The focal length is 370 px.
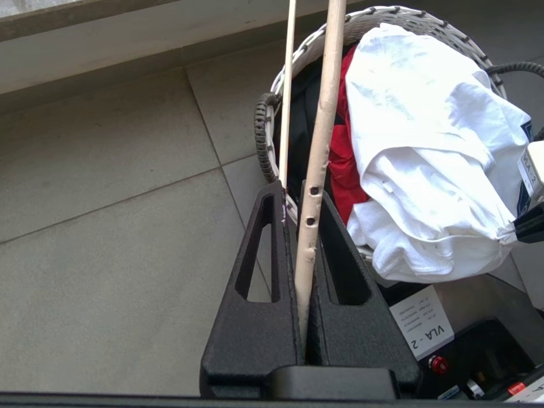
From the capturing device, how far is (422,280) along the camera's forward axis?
0.468 meters

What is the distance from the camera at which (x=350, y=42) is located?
542 mm

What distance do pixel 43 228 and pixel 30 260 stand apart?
0.210ft

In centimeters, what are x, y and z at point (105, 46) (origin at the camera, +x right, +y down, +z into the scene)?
(-28.7, -27.2, 62.6)

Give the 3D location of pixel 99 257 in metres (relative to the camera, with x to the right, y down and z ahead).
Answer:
(-0.342, 0.106, 0.718)

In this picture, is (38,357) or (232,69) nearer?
(38,357)

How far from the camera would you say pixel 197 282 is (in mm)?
756

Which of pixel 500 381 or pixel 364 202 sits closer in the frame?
pixel 364 202

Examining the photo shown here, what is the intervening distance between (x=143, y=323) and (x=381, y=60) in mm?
627

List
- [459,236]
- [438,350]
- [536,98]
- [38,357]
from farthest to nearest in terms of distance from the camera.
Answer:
[536,98] → [38,357] → [438,350] → [459,236]

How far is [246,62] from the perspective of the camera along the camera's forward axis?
2.717 feet

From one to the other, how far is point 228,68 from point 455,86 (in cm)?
51.7

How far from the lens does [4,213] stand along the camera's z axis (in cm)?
68.5

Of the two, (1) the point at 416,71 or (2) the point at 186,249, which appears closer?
(1) the point at 416,71

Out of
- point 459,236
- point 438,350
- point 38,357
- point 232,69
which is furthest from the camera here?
point 232,69

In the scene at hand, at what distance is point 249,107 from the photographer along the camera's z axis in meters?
0.817

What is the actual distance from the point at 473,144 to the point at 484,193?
0.059 m

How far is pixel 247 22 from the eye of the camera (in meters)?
0.738

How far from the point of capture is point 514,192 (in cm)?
45.4

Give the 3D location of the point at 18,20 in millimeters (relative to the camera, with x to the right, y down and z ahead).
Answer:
(-340, -246, 484)

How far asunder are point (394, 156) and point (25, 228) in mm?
676

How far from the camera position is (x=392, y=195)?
437 mm

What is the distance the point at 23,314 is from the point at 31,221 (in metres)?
0.178
